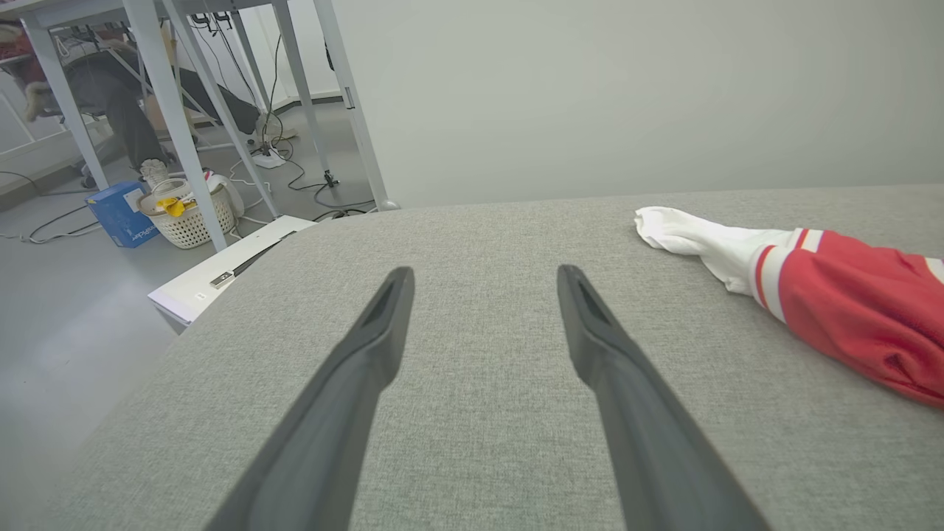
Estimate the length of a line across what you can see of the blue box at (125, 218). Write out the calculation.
Physical size ≈ 20.8 cm
Edge pixels: (110, 186), (138, 244)
Size in pixels = √((138 - 110)² + (244 - 186)²) = 64 px
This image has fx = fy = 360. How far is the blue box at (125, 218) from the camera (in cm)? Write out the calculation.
Depth = focal length × physical size / size in pixels = 360 × 20.8 / 64 = 117.0 cm
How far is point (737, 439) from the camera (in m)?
0.153
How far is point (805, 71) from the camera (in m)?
0.433
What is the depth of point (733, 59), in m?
0.435
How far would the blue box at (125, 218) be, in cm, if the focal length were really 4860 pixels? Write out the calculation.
Depth = focal length × physical size / size in pixels = 4860 × 20.8 / 64 = 1579.5 cm
